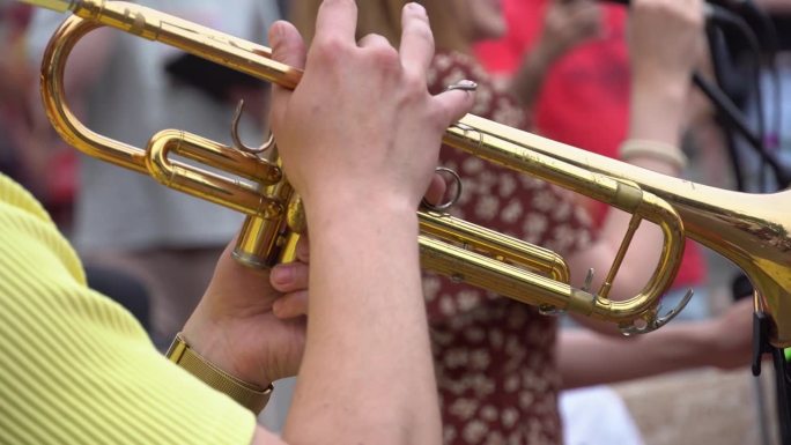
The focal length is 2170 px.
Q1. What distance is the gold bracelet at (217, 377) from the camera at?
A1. Approx. 1.195 metres

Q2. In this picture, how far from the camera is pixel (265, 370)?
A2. Approx. 1.207 metres

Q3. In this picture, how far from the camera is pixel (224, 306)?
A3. Approx. 1.218 metres

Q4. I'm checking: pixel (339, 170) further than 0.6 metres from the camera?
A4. Yes

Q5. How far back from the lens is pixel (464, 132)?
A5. Approx. 1.141 metres

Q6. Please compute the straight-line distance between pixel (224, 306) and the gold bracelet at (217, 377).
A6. Approx. 0.044 metres

